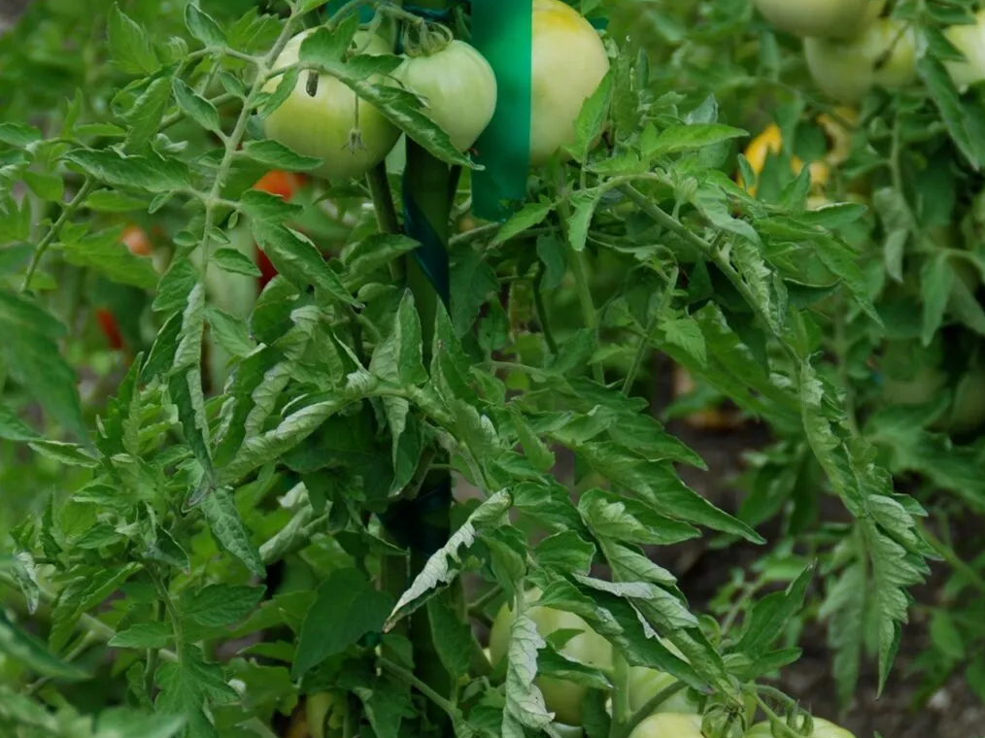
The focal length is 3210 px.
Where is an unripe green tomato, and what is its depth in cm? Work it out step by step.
Location: (560, 74)
Endpoints: (551, 159), (568, 7)
Size in pixels = √((568 - 551)² + (159 - 7)²) = 153 px
Actual size ≈ 5.7 cm
Depth = focal length × actual size / size in pixels = 3210 × 5.7 / 153 = 119.6 cm
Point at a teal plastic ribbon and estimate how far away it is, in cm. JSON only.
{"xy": [507, 66], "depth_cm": 119.3}
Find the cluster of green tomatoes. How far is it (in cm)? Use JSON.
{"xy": [426, 50], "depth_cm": 116.1}
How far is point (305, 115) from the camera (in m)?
1.149
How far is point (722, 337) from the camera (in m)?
1.252
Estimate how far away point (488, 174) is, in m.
1.210
